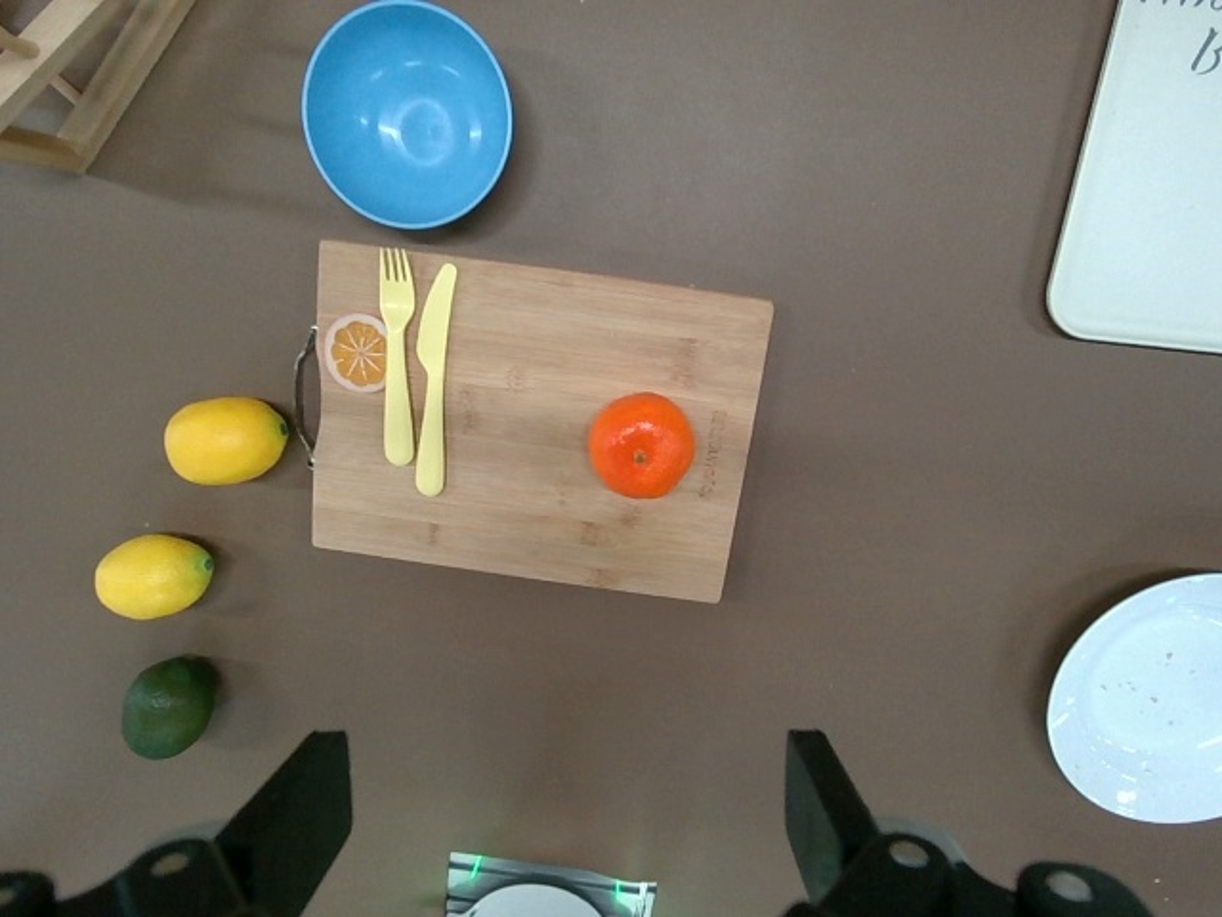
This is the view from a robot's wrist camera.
If the image were flipped vertically, which would be further left, the orange seen at 642,440 or the lime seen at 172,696? -> the lime
Would pulling the lime to the right bring it closer to the centre of the photo? -> yes
